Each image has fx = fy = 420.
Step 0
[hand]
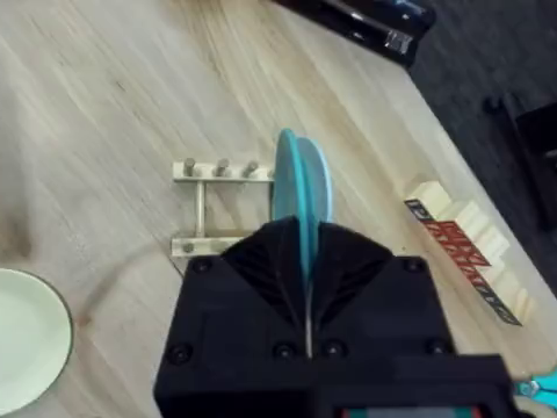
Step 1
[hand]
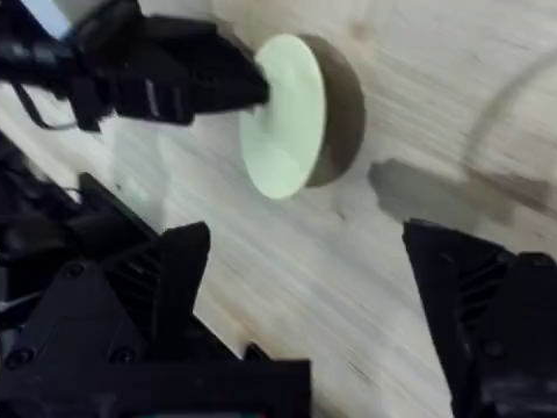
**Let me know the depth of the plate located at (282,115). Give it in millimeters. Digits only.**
310

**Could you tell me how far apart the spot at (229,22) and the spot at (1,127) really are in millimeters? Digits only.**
591

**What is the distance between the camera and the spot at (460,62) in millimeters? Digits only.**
233

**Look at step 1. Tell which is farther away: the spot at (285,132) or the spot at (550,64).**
spot at (285,132)

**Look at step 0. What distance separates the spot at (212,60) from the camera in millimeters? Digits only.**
412

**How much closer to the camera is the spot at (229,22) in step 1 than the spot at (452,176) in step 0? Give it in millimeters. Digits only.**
122

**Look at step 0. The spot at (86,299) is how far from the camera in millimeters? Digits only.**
372

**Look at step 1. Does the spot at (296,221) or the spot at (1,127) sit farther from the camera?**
spot at (1,127)

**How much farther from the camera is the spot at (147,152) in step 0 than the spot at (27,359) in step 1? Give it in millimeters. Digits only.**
275

